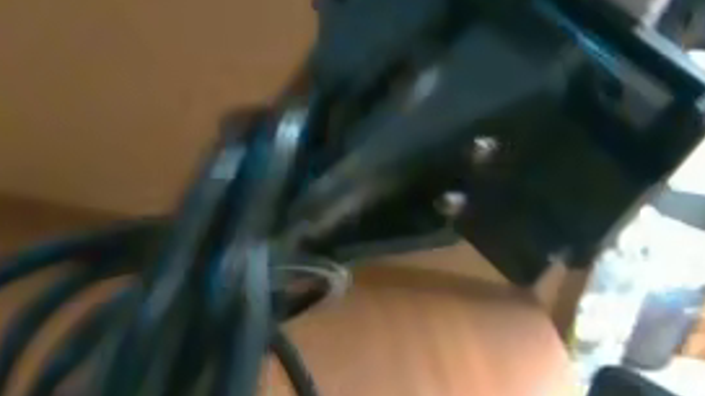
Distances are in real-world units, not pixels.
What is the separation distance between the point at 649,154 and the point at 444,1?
2.22 inches

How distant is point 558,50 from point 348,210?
58 millimetres

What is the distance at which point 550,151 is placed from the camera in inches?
8.58

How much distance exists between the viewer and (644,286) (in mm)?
2354

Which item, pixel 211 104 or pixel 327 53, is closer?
pixel 327 53

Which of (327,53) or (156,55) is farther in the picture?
(156,55)

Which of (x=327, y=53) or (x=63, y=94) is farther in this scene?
(x=63, y=94)

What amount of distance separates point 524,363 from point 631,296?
1.572m

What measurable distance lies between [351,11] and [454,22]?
2.3 centimetres

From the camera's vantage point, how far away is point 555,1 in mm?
203

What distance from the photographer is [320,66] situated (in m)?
0.190

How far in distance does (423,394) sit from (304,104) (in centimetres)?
63.8

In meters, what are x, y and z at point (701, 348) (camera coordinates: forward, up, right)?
(2.654, -0.411, 0.957)

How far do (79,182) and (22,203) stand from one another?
70 mm

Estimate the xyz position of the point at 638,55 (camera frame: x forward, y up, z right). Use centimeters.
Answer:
(19.9, 3.2, 6.2)

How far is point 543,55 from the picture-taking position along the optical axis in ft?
0.627

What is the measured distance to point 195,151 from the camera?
91.4 cm

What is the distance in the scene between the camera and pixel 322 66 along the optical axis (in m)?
0.189

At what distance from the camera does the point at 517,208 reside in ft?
0.741

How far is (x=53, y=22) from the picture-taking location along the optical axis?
843mm

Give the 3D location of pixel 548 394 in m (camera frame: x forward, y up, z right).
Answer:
(0.837, -0.176, 0.171)
